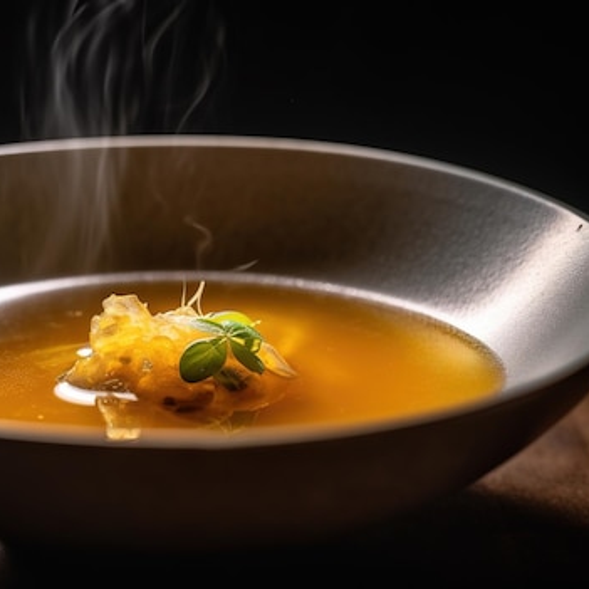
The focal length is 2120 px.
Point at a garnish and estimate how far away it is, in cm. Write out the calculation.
Position in the image: (220, 348)
Endpoints: (180, 373), (255, 324)
Span in pixels = √((255 - 180)² + (373 - 324)²) = 90 px
Real span ≈ 2.1 cm
Distance from the camera = focal length × real span / span in pixels = 2120 × 2.1 / 90 = 49.5 cm
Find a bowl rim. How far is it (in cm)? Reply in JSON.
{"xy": [153, 437], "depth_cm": 40.4}
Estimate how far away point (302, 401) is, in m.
0.509
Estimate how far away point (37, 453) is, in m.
0.401
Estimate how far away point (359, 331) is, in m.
0.564
